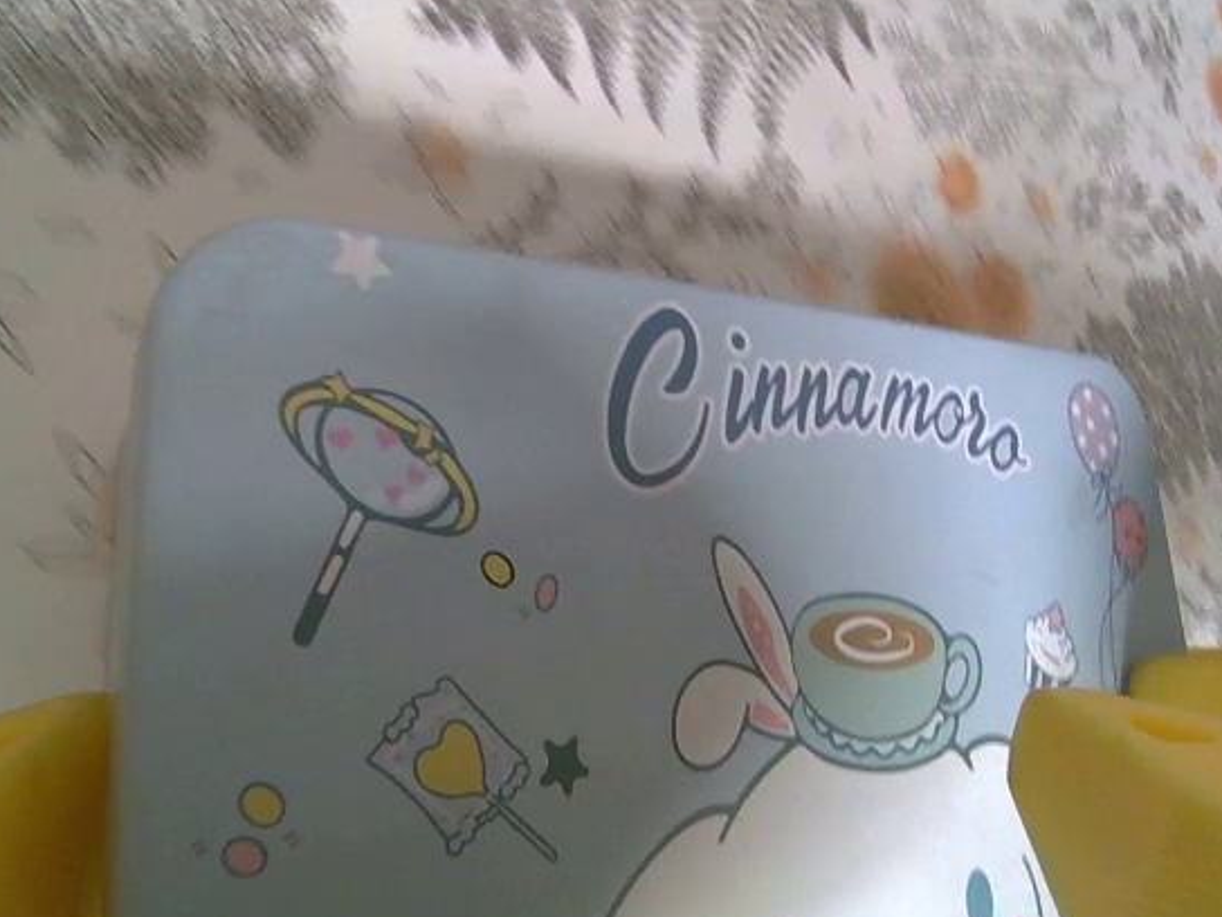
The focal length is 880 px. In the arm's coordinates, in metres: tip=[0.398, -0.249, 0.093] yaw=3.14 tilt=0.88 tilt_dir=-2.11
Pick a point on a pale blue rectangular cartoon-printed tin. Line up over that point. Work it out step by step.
Pale blue rectangular cartoon-printed tin: at (571, 607)
Where the gripper would land: (579, 733)
Gap right in the image ≈ -0.003 m
Gap up in the image ≈ 0.013 m
Image right, in the arm's axes = (cos(yaw), sin(yaw)) = (cos(3.14), sin(3.14)) = (-1.000, 0.002)
Image up, in the arm's axes = (-sin(yaw), cos(yaw)) = (-0.002, -1.000)
Move = gap right · image right + gap up · image up = -0.003 · (-1.000, 0.002) + 0.013 · (-0.002, -1.000) = (0.003, -0.013) m
Goal = tip + move = (0.398, -0.249) + (0.003, -0.013) = (0.401, -0.262) m
Length of the move = √(0.003² + (-0.013)²) = 0.013 m
Lined up before the move (within 0.02 m)? 0.013 < 0.02, so yes
